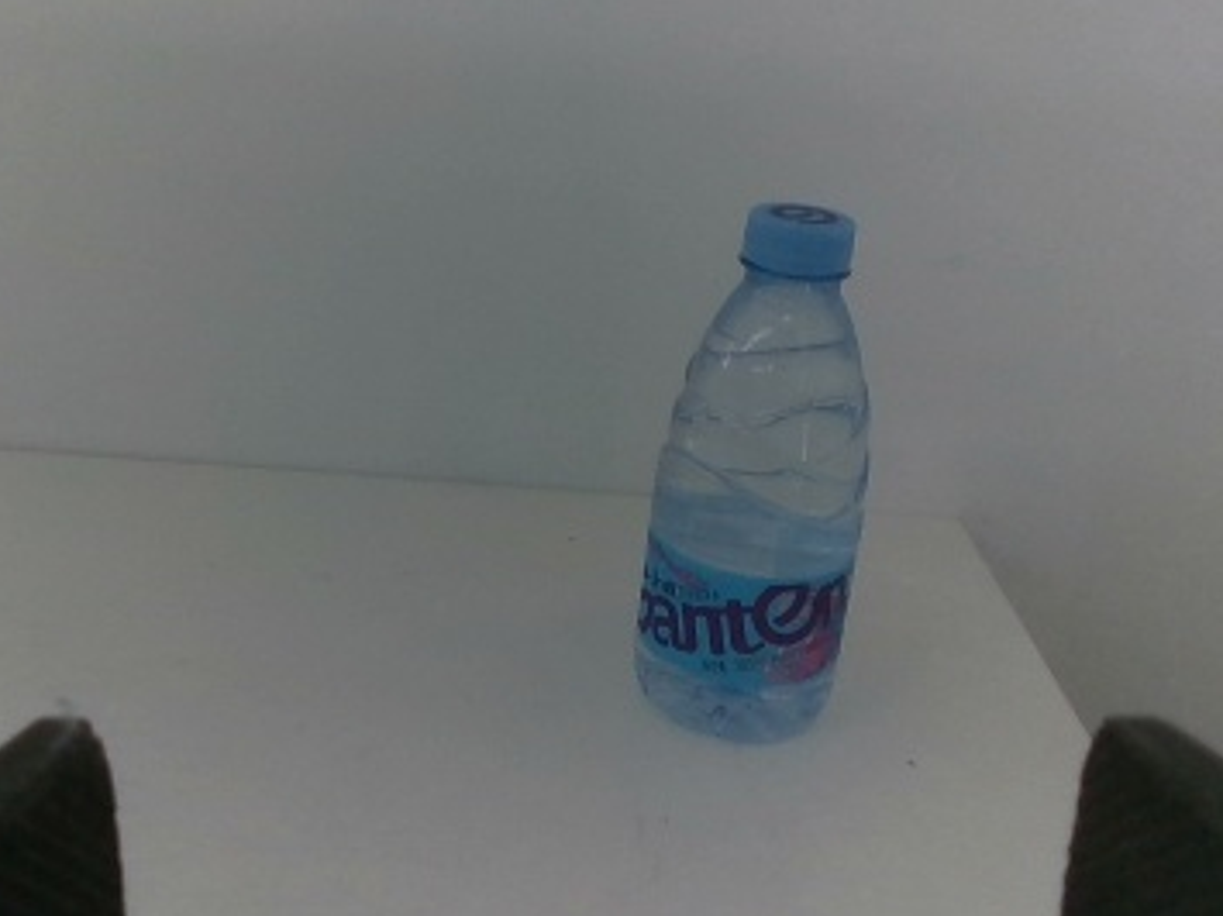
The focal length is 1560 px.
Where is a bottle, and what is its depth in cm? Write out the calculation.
Pixel: (763, 456)
Edges: (658, 458), (863, 484)
Size in the image = √((863 − 658)² + (484 − 458)²) = 207 px
Actual size ≈ 6.0 cm
Distance = focal length × actual size ÷ size in the image = 1560 × 6.0 ÷ 207 = 45.2 cm
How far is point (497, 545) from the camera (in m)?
0.591
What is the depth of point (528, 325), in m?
0.622
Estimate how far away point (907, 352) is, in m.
0.624
